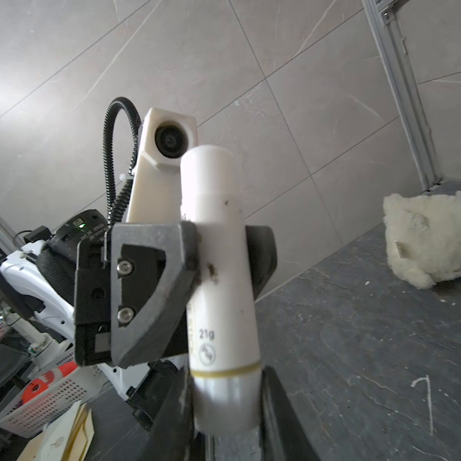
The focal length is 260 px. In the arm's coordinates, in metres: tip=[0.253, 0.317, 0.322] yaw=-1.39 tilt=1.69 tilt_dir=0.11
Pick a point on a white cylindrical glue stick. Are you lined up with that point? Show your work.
White cylindrical glue stick: at (221, 314)
Spot straight below the gripper: (226, 378)
Offset right in the image ≈ 0.012 m
Offset up in the image ≈ -0.004 m
Image right, in the arm's axes = (cos(yaw), sin(yaw)) = (cos(-1.39), sin(-1.39)) = (0.180, -0.984)
Image up, in the arm's axes = (-sin(yaw), cos(yaw)) = (0.984, 0.180)
Move = offset right × image right + offset up × image up = 0.012 × (0.180, -0.984) + (-0.004) × (0.984, 0.180) = (-0.002, -0.013) m
New position = tip + move = (0.253, 0.317) + (-0.002, -0.013) = (0.251, 0.304) m
Length of the move = √((-0.002)² + (-0.013)²) = 0.013 m
Lined up (within 0.02 m)? 0.013 < 0.02, so yes
